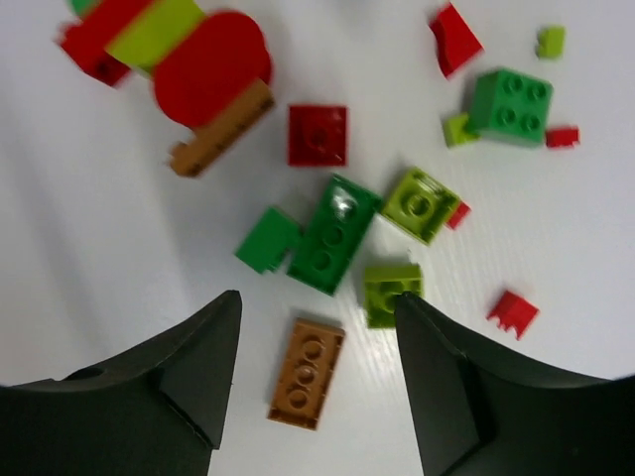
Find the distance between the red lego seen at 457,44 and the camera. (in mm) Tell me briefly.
The distance between the lens and the red lego seen at 457,44 is 208 mm.
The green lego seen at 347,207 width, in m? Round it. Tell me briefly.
The green lego seen at 347,207 is approximately 0.03 m in width.
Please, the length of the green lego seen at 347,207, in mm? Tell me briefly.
The maximum extent of the green lego seen at 347,207 is roughly 63 mm.
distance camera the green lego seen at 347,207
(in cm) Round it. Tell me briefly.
The green lego seen at 347,207 sits 22 cm from the camera.
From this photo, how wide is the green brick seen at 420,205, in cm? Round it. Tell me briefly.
The true width of the green brick seen at 420,205 is 3 cm.
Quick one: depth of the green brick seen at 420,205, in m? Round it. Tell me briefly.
The green brick seen at 420,205 appears at a camera distance of 0.22 m.
